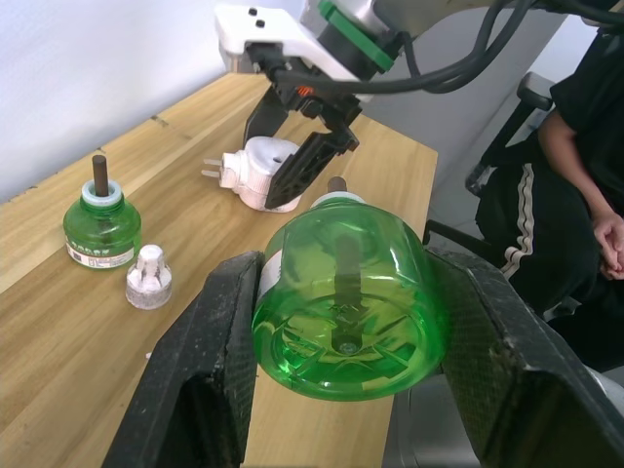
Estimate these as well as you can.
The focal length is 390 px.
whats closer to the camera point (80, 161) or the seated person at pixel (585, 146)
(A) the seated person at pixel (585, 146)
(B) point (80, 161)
B
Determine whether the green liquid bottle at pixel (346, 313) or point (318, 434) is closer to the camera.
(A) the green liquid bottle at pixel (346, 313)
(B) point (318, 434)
A
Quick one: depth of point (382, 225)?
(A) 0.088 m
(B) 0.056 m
A
